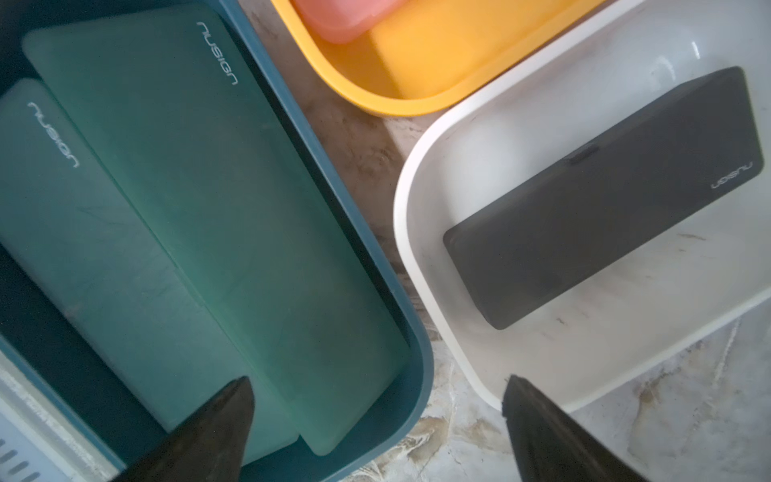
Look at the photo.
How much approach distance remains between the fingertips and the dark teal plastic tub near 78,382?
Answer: approximately 2.6 cm
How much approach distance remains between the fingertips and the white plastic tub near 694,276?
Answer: approximately 8.0 cm
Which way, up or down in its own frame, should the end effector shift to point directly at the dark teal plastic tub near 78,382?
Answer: down
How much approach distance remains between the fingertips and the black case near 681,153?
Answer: approximately 10.9 cm
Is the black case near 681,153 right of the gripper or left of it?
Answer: right
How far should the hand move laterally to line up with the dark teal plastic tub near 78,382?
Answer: left by 15.0 cm
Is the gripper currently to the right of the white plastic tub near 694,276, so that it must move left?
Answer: no
